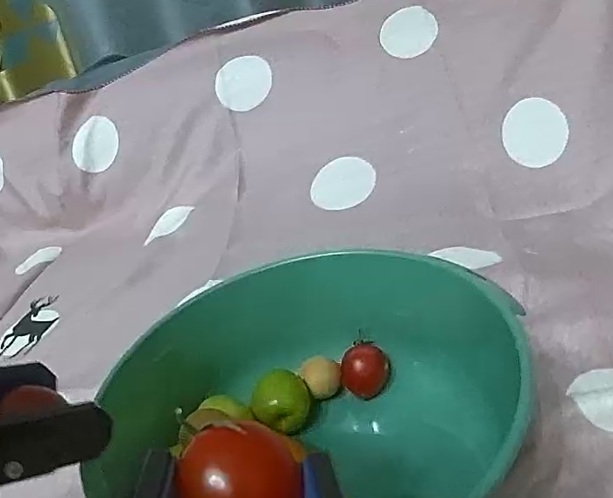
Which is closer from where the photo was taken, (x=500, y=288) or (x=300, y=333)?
(x=300, y=333)

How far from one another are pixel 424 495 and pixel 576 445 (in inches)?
3.41

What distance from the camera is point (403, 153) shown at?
54.0 centimetres

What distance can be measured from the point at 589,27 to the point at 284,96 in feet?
1.124

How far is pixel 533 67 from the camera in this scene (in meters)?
0.484

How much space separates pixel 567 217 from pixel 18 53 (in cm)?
105.9

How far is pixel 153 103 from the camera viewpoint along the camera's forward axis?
2.051 ft

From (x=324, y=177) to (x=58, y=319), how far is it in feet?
1.006

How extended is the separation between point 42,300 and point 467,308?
0.453m

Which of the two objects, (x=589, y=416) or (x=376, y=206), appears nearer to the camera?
(x=589, y=416)

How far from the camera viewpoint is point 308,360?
0.315 m

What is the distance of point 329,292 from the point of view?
1.042 feet

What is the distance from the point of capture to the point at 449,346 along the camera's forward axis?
0.921ft

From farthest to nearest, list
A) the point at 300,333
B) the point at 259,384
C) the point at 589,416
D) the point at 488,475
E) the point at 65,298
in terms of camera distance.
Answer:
the point at 65,298, the point at 300,333, the point at 259,384, the point at 589,416, the point at 488,475

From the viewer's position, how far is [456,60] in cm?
53.0

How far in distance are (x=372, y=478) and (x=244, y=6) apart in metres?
0.916

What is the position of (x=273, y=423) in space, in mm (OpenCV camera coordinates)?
(-17, 95, 283)

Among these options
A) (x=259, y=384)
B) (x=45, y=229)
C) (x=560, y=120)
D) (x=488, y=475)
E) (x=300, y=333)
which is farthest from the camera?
(x=45, y=229)

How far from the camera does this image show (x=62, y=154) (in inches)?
25.19

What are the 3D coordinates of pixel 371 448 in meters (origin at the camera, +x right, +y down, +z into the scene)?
(0.037, 0.107, 0.276)

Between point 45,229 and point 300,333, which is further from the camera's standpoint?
point 45,229

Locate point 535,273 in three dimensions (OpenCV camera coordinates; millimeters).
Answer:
(173, 13, 381)

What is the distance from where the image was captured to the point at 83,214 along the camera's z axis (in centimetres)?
65.6
